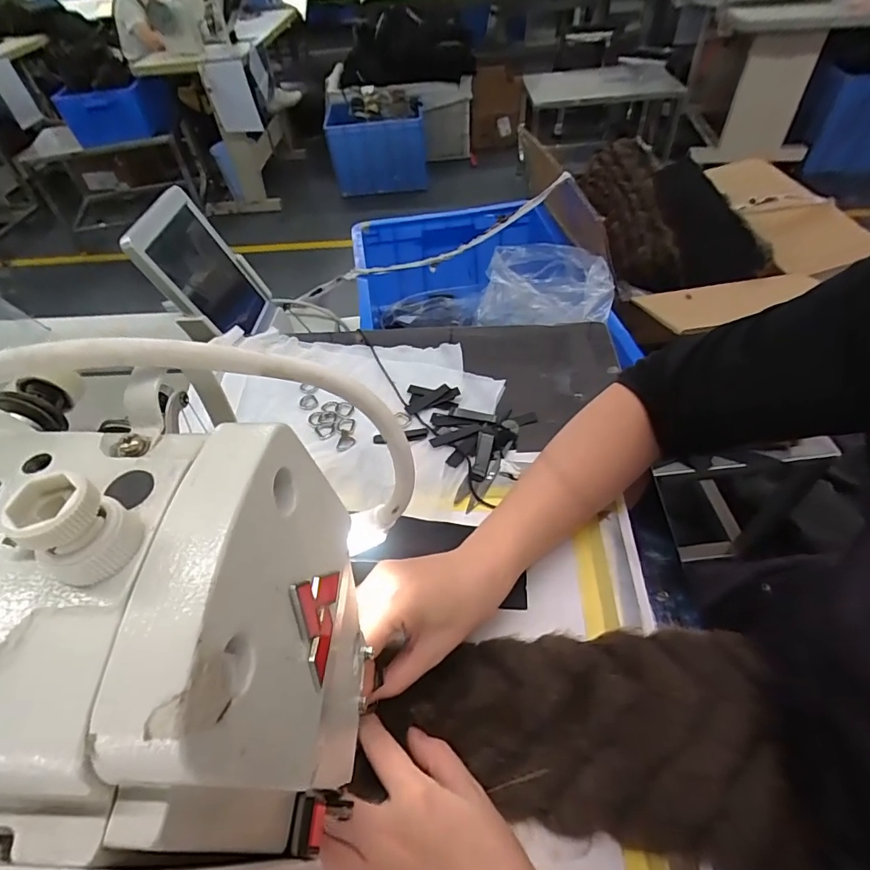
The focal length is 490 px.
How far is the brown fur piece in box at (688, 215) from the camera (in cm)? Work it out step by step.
Edges: (578, 178), (775, 270)
Physical size ≈ 36.4 cm
Size in pixels = √((775 - 578)² + (270 - 178)²) = 217 px
Distance from the camera = focal length · physical size / size in pixels = 490 · 36.4 / 217 = 82.2 cm
